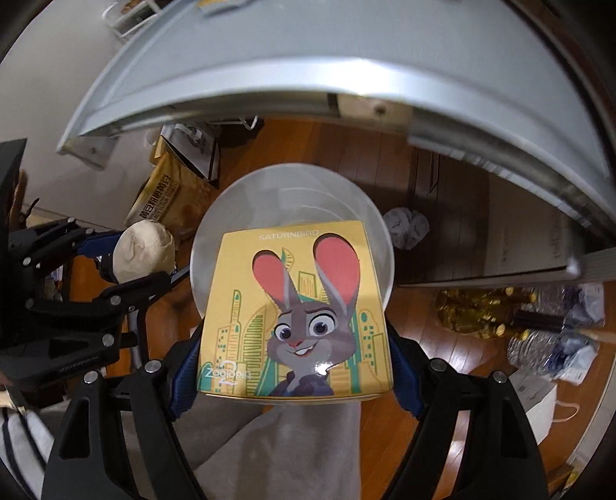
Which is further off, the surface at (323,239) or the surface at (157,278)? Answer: The surface at (157,278).
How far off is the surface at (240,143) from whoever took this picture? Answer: 90.6 centimeters.
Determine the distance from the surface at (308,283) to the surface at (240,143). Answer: 98.4 centimeters.
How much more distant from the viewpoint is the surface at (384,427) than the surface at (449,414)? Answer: 61.0 centimeters.
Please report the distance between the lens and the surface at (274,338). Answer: 8.6 centimeters.
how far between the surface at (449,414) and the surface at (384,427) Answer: 87.6 centimeters.
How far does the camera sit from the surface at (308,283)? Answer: 9.7 centimeters.
